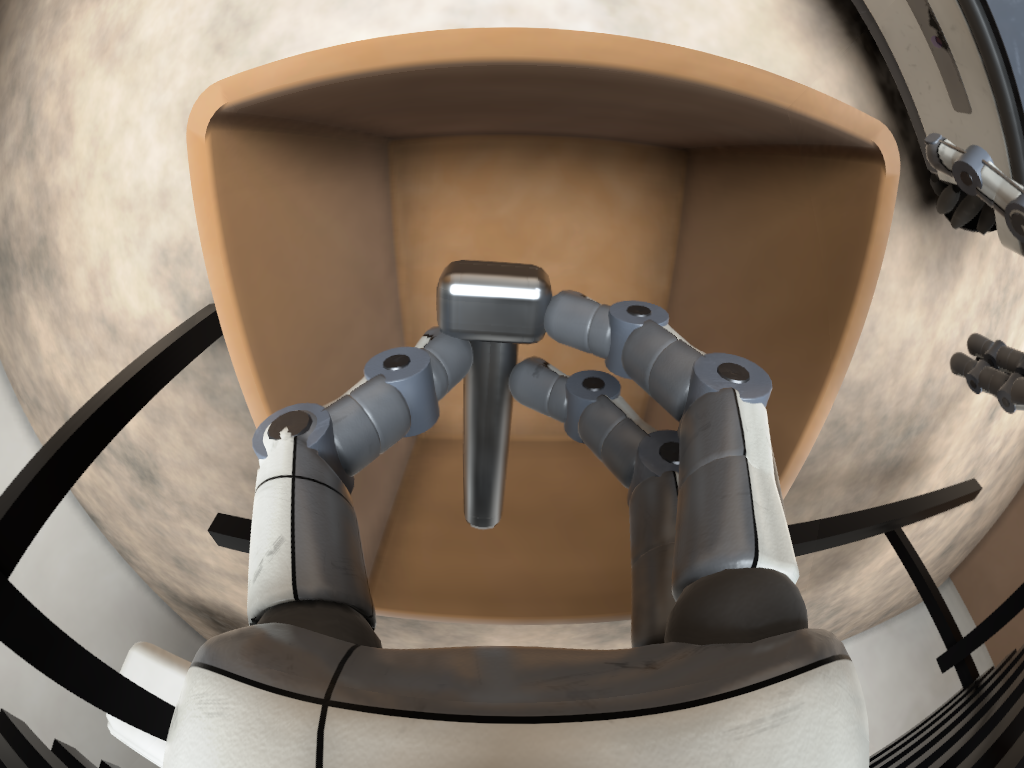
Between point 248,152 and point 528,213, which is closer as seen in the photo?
point 248,152

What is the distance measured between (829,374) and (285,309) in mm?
285

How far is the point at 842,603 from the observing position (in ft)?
2.85

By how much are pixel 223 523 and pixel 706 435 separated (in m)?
0.51

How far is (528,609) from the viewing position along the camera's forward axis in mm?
293

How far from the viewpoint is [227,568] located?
70.0 cm

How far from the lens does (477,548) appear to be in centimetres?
34.1

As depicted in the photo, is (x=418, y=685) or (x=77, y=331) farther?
(x=77, y=331)

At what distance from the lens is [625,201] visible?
31.8 cm

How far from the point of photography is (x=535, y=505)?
1.250 ft

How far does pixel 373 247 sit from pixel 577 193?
0.17 metres

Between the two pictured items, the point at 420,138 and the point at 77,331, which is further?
the point at 77,331

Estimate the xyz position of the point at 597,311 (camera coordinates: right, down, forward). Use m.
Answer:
(0.023, -0.019, 0.105)

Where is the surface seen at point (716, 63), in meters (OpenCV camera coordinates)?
(0.071, -0.111, 0.097)

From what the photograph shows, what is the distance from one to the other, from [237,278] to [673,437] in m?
0.18

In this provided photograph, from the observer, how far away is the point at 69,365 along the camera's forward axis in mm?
414

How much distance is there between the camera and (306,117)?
15.5 centimetres

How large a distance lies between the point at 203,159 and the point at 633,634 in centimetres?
20.5

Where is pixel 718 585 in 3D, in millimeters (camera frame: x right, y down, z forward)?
(24, 24, 39)

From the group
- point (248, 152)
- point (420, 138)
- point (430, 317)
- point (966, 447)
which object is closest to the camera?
point (248, 152)

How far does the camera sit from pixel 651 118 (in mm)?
180

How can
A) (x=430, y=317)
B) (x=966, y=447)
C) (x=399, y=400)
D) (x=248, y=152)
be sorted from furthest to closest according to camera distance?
(x=966, y=447)
(x=430, y=317)
(x=248, y=152)
(x=399, y=400)

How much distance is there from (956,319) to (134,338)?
123.7 cm
